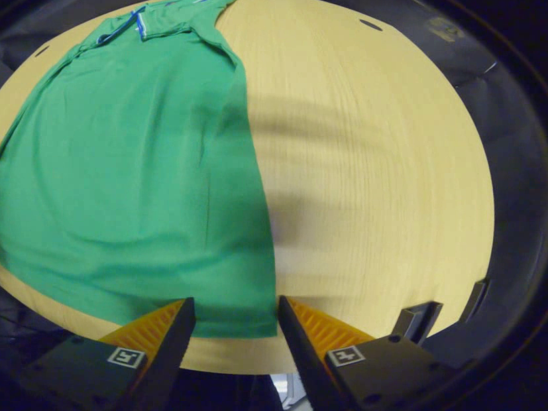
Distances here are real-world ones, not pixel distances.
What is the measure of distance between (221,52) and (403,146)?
7.76 inches

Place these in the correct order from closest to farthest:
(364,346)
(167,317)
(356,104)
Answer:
(364,346), (167,317), (356,104)

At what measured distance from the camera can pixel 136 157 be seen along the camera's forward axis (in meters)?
0.123

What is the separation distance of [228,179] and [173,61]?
14.6 cm

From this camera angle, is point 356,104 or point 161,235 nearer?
point 161,235

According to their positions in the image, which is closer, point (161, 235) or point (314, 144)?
point (161, 235)

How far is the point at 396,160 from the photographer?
163mm

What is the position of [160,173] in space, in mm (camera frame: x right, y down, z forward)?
(-74, -25, 126)

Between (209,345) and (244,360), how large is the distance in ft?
0.109

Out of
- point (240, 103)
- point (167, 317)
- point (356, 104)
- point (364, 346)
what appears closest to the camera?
point (364, 346)

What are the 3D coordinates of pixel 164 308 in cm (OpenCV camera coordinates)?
(-6.5, 7.3, 10.5)

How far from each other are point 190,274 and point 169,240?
28mm

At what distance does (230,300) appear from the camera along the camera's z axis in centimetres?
12.7

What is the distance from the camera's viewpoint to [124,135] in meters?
0.123

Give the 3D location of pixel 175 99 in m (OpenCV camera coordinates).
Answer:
(-0.071, -0.095, 0.134)

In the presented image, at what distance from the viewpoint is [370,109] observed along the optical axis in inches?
6.64

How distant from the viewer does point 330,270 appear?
0.140 m

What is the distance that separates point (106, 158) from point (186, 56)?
13.3 centimetres

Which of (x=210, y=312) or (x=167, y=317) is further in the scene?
(x=210, y=312)

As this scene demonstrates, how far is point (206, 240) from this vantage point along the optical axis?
12.7 centimetres

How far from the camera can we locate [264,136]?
14.6 centimetres

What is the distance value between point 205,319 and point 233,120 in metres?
0.162

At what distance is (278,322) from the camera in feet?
0.430
